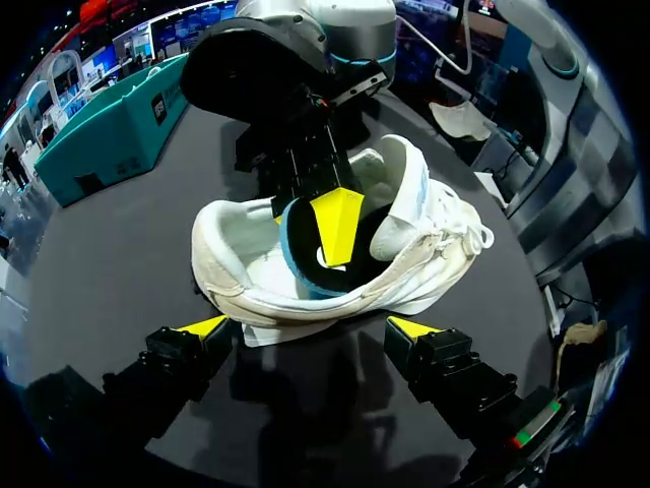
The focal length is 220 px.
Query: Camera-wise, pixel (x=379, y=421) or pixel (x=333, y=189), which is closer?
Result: Pixel (x=333, y=189)
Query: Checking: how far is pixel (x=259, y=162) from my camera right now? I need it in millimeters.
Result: Approx. 152 mm
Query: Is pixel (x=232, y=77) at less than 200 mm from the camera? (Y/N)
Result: Y
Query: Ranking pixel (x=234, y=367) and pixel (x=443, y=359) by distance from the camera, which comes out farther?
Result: Pixel (x=234, y=367)
